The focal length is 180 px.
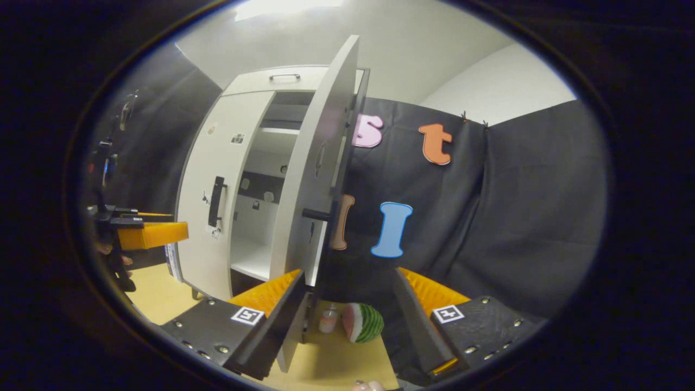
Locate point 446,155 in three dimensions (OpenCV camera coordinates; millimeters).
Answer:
(507, -260, 779)

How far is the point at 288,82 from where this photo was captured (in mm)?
418

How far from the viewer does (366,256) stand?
0.854 metres

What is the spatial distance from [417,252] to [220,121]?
1.046 metres

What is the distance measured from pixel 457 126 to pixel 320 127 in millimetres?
994

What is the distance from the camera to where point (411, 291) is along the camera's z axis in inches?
4.05

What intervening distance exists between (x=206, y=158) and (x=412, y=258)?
993mm

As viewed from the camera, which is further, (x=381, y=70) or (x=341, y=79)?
(x=381, y=70)

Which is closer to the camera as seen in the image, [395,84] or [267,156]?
[267,156]

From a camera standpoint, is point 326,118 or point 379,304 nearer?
point 326,118

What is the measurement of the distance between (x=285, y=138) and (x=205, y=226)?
38.1cm

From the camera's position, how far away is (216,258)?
1.230 ft

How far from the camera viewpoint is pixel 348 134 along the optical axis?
15.32 inches

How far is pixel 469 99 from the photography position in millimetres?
922

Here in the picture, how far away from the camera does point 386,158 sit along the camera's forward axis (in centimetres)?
85.4

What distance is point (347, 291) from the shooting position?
0.868 meters

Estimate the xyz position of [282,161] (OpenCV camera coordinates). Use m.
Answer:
(-0.286, -0.191, 0.703)
